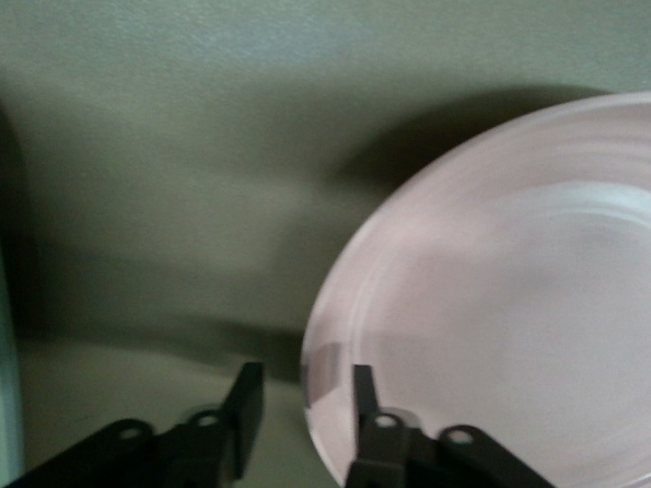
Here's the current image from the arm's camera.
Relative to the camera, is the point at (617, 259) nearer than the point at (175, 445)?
no
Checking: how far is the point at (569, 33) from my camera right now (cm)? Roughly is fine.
roughly 13cm
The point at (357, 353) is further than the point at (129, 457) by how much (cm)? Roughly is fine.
roughly 6cm
